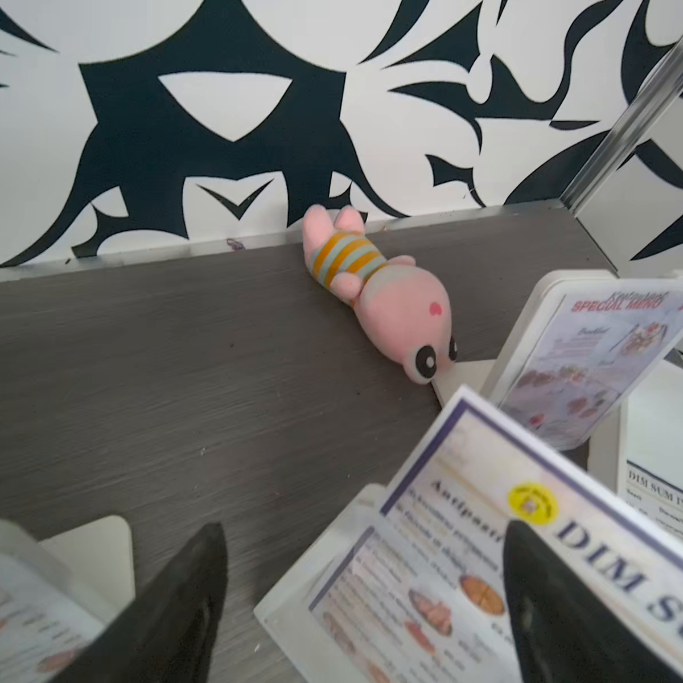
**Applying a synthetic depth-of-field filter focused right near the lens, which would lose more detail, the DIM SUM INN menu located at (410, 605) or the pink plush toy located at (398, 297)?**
the pink plush toy

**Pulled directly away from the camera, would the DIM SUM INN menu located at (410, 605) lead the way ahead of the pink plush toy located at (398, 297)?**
no

